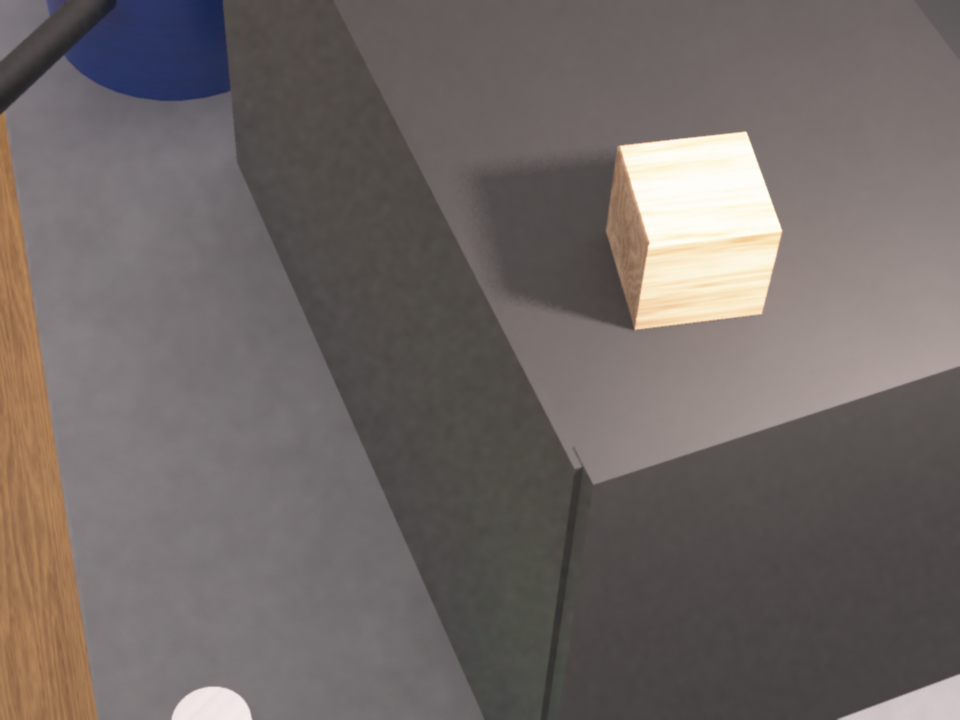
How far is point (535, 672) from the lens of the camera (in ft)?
2.875

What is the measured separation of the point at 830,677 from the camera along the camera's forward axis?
0.965m

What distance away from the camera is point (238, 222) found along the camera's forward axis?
1199 mm

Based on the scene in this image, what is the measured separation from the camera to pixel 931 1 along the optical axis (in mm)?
1097

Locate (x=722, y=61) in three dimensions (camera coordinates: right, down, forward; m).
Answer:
(0.105, -0.130, 0.862)

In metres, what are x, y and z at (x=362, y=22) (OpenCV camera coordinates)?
(-0.051, -0.148, 0.868)

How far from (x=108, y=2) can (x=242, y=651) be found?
0.409 meters

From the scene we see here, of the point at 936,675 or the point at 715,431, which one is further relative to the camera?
the point at 936,675

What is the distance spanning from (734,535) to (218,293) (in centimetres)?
45.7

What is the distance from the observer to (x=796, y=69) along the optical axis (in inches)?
33.88

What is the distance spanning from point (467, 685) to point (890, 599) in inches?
8.94

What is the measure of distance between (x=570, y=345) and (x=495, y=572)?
6.54 inches

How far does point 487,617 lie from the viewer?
93.4cm

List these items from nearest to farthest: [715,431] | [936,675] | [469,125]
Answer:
[715,431], [469,125], [936,675]

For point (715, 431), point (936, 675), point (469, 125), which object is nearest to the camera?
point (715, 431)

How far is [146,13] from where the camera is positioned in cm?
119.4

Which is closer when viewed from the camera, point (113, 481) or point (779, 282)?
point (779, 282)

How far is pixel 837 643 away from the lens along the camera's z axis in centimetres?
93.5

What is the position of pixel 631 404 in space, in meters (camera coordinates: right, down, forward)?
(0.057, 0.017, 0.749)

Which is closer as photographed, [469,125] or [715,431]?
[715,431]

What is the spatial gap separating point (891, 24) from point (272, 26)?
319mm

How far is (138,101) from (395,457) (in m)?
0.356

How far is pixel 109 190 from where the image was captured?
121.0 centimetres
